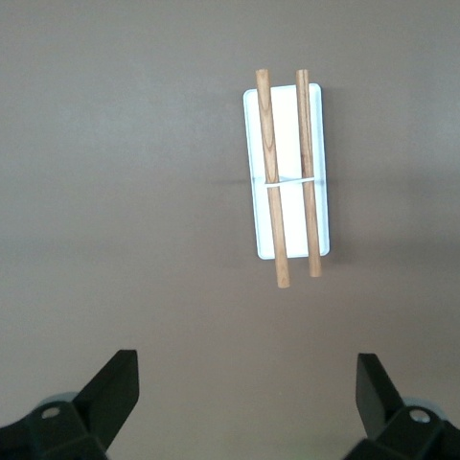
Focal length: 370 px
Depth-wise, along the approach, the rack at pixel (287, 172) lies in front of the fingers by 379 mm.
Lining my fingers up with the rack at pixel (287, 172) takes a sideways move of 32 mm to the right.
